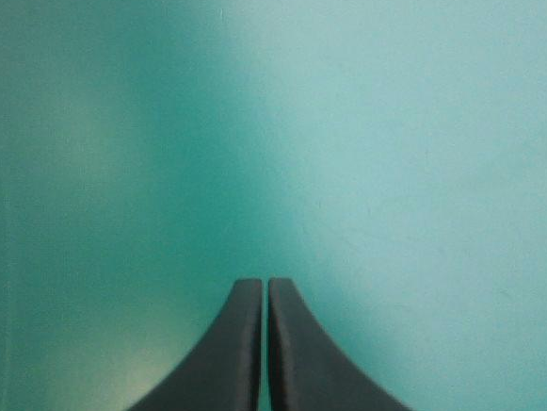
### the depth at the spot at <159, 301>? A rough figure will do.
Roughly 307 millimetres.

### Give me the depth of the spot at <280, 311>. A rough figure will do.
Roughly 97 millimetres.

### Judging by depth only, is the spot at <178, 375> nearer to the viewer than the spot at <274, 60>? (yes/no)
Yes.

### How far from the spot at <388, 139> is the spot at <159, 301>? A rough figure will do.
Roughly 184 millimetres.

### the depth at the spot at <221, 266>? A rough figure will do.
Roughly 307 millimetres.

